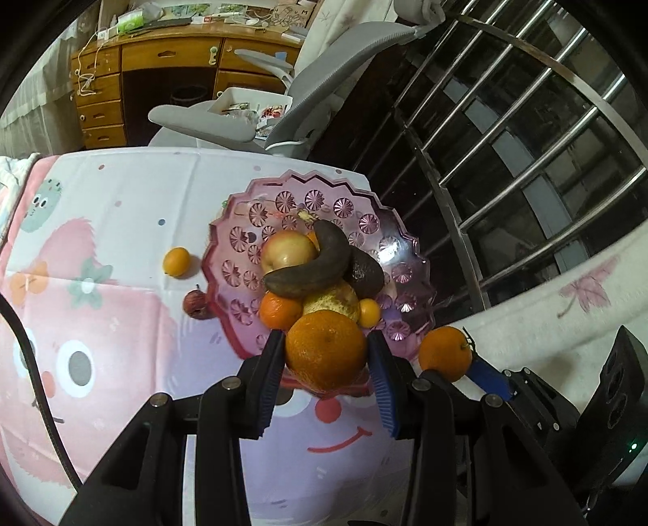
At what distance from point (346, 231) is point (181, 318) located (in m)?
0.247

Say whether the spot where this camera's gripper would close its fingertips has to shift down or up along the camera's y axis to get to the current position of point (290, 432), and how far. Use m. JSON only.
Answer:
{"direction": "down", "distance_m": 0.140}

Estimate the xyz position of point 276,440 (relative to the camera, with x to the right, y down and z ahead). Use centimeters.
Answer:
(-5.0, 18.1, 22.6)

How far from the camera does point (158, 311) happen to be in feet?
0.783

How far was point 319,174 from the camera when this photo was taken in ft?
1.041

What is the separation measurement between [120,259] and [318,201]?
0.917 feet

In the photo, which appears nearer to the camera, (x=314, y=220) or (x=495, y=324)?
(x=495, y=324)

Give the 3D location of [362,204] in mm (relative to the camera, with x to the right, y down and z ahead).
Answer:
(56, -100, 344)

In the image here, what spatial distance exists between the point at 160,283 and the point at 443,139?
59.1 cm

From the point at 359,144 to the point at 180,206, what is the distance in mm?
720

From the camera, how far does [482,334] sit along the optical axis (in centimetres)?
21.6

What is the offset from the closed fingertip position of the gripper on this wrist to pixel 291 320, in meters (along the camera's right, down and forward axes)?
(-0.030, 0.009, 0.108)

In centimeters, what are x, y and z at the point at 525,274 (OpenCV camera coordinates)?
(32.1, 0.0, 29.8)

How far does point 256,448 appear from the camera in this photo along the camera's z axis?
21.5 cm

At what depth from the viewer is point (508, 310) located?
0.641 feet

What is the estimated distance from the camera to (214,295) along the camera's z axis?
204mm

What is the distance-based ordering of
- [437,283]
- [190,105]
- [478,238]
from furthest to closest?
[190,105], [437,283], [478,238]

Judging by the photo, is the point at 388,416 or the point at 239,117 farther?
the point at 239,117

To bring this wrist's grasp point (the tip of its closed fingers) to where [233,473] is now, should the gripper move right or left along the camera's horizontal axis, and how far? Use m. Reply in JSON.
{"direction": "left", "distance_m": 0.020}

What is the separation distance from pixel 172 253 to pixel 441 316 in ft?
1.522

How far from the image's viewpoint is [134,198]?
27.7cm

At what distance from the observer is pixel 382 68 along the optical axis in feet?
1.873

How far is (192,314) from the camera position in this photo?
0.241 m

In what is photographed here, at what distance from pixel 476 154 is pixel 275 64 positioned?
0.754 metres

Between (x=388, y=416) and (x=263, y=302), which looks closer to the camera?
(x=388, y=416)

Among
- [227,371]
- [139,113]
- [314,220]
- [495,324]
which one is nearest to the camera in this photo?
[495,324]

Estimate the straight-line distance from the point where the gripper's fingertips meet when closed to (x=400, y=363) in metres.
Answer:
0.051
